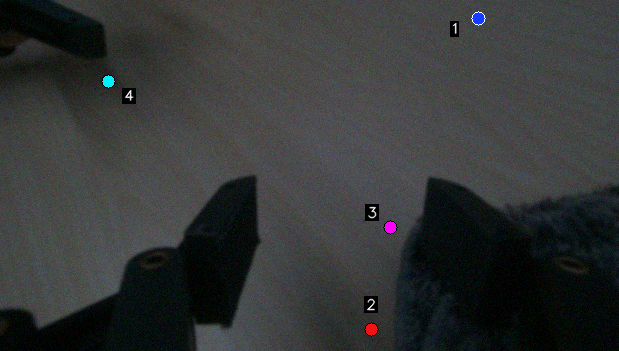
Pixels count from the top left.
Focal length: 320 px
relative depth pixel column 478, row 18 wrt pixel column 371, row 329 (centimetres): 12
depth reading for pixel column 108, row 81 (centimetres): 24
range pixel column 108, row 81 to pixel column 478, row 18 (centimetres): 29
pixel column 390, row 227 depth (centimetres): 15
